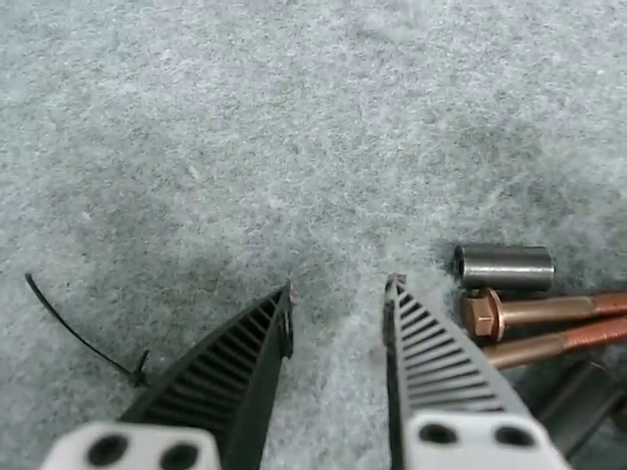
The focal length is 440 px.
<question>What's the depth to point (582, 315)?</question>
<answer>Roughly 0.159 m.</answer>
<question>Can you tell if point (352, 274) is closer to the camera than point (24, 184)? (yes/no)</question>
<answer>Yes.</answer>
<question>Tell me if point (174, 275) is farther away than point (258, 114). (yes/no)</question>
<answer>No.</answer>
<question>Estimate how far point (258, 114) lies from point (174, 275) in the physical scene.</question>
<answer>Roughly 0.090 m.</answer>
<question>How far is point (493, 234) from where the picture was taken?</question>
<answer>Roughly 0.183 m.</answer>
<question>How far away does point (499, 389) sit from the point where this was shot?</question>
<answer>Roughly 0.090 m.</answer>
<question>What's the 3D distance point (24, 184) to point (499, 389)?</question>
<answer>Roughly 0.218 m.</answer>
